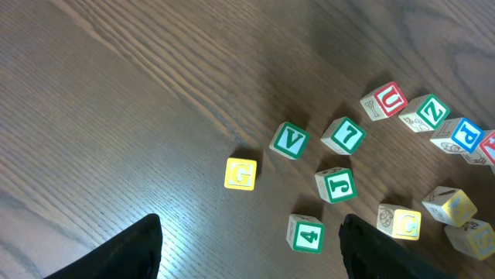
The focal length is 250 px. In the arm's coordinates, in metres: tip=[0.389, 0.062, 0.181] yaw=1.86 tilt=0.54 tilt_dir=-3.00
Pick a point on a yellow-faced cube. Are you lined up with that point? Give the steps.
Yellow-faced cube: pixel (241, 167)
Where the gripper would land: (233, 185)
Gap right in the picture ~ 0.008 m
Gap up in the picture ~ 0.019 m
Picture right, in the arm's axes = (cos(yaw), sin(yaw)) = (cos(1.86), sin(1.86)) = (-0.285, 0.958)
Picture up, in the arm's axes = (-sin(yaw), cos(yaw)) = (-0.958, -0.285)
Move = gap right * picture right + gap up * picture up = 0.008 * (-0.285, 0.958) + 0.019 * (-0.958, -0.285) = (-0.020, 0.002) m
Target = tip + move = (0.389, 0.062) + (-0.020, 0.002) = (0.369, 0.064) m
Length of the move = sqrt((-0.020)**2 + 0.002**2) = 0.02010 m
Lined up (within 0.02 m)? 0.02010 >= 0.02, so no
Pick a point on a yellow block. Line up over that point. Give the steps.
Yellow block: pixel (407, 217)
Where the gripper would land: (233, 185)
Gap right in the picture ~ 0.184 m
Gap up in the picture ~ -0.032 m
Picture right, in the arm's axes = (cos(yaw), sin(yaw)) = (cos(1.86), sin(1.86)) = (-0.285, 0.958)
Picture up, in the arm's axes = (-sin(yaw), cos(yaw)) = (-0.958, -0.285)
Move = gap right * picture right + gap up * picture up = 0.184 * (-0.285, 0.958) + (-0.032) * (-0.958, -0.285) = (-0.022, 0.185) m
Target = tip + move = (0.389, 0.062) + (-0.022, 0.185) = (0.367, 0.247) m
Length of the move = sqrt((-0.022)**2 + 0.185**2) = 0.186 m
Lined up to begin with (within 0.02 m)? 0.186 >= 0.02, so no
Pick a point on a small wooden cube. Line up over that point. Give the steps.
Small wooden cube: pixel (306, 228)
Where the gripper would land: (233, 185)
Gap right in the picture ~ 0.075 m
Gap up in the picture ~ -0.042 m
Picture right, in the arm's axes = (cos(yaw), sin(yaw)) = (cos(1.86), sin(1.86)) = (-0.285, 0.958)
Picture up, in the arm's axes = (-sin(yaw), cos(yaw)) = (-0.958, -0.285)
Move = gap right * picture right + gap up * picture up = 0.075 * (-0.285, 0.958) + (-0.042) * (-0.958, -0.285) = (0.019, 0.084) m
Target = tip + move = (0.389, 0.062) + (0.019, 0.084) = (0.408, 0.146) m
Length of the move = sqrt(0.019**2 + 0.084**2) = 0.086 m
Lined up to begin with (within 0.02 m)? 0.086 >= 0.02, so no
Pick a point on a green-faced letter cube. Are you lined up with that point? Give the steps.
Green-faced letter cube: pixel (344, 135)
Where the gripper would land: (233, 185)
Gap right in the picture ~ 0.115 m
Gap up in the picture ~ 0.053 m
Picture right, in the arm's axes = (cos(yaw), sin(yaw)) = (cos(1.86), sin(1.86)) = (-0.285, 0.958)
Picture up, in the arm's axes = (-sin(yaw), cos(yaw)) = (-0.958, -0.285)
Move = gap right * picture right + gap up * picture up = 0.115 * (-0.285, 0.958) + 0.053 * (-0.958, -0.285) = (-0.084, 0.095) m
Target = tip + move = (0.389, 0.062) + (-0.084, 0.095) = (0.305, 0.157) m
Length of the move = sqrt((-0.084)**2 + 0.095**2) = 0.127 m
Lined up (within 0.02 m)? 0.127 >= 0.02, so no
